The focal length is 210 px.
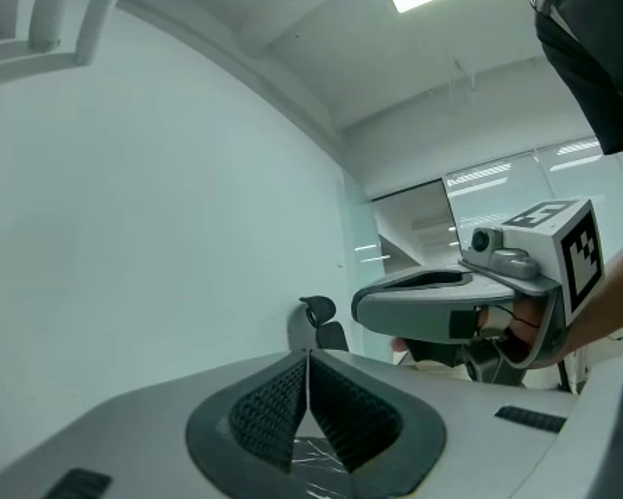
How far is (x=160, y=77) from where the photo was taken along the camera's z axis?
0.737 meters

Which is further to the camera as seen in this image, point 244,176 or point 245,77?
point 245,77

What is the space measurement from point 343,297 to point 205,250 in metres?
1.098

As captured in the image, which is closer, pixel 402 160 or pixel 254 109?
pixel 254 109

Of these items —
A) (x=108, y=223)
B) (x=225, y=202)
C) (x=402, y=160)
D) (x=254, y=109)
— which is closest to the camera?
(x=108, y=223)

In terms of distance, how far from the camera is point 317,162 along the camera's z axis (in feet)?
5.809

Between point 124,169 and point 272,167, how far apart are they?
2.770 feet

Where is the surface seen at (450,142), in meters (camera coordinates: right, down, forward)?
(1.548, -1.184, 1.976)

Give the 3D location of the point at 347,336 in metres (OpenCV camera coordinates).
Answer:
(0.282, 0.670, 1.541)

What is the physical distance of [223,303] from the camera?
83.0 cm

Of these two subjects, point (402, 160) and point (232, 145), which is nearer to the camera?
point (232, 145)

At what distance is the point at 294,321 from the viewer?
114.4cm

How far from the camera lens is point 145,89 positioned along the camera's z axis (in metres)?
0.673

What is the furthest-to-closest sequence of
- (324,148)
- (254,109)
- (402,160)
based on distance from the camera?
(402,160) → (324,148) → (254,109)

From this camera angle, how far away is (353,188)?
7.416 feet

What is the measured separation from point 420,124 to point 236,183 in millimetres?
2309

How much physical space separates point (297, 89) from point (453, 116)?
175.7 cm

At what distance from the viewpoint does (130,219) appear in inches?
23.45

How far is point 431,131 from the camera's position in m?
2.083

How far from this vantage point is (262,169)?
120.2 cm

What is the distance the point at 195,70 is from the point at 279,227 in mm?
1082

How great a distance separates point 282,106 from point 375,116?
1.462m

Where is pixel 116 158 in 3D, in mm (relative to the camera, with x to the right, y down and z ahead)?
(-716, -345, 570)
